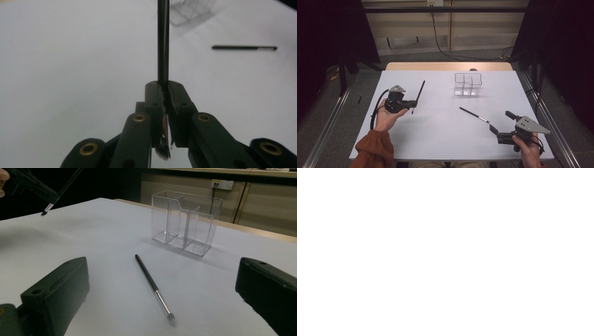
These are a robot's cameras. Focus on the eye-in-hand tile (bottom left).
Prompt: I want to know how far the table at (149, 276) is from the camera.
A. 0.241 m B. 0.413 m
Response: A

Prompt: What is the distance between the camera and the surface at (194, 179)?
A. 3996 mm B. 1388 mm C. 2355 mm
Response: B

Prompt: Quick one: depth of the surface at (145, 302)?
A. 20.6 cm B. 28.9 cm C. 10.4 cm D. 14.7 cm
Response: A

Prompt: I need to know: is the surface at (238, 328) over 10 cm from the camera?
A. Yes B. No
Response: A

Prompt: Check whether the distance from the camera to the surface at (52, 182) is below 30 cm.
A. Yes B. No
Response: B

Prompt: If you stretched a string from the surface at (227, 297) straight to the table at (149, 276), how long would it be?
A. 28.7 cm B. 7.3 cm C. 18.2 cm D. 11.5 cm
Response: D

